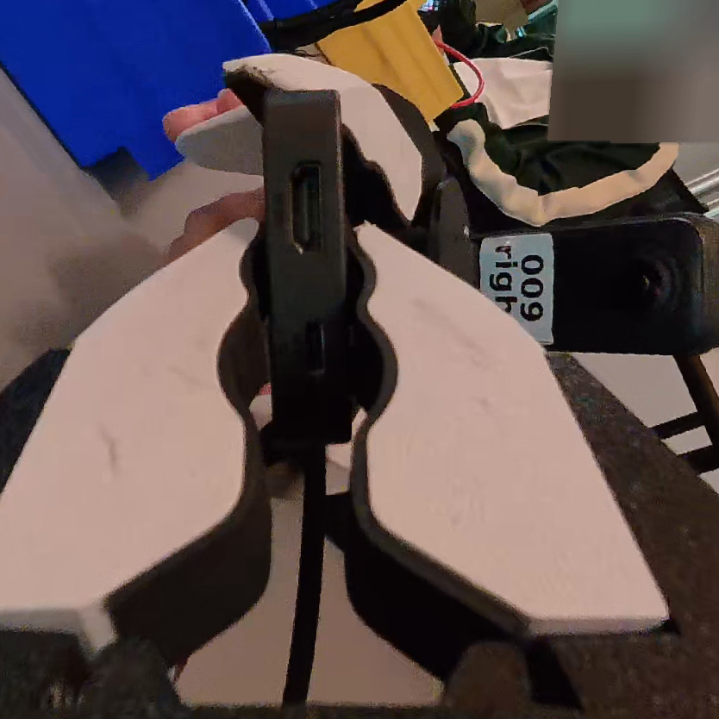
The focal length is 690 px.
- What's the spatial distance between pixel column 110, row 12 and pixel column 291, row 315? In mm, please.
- Around 190 mm, point to point.
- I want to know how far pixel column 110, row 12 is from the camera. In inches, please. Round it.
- Depth: 9 in.
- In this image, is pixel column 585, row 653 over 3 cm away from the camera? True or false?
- true
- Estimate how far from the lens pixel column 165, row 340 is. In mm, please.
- I'd say 94 mm.
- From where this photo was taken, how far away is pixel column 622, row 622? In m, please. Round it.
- That's 0.07 m.
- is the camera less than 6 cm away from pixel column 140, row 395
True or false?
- false
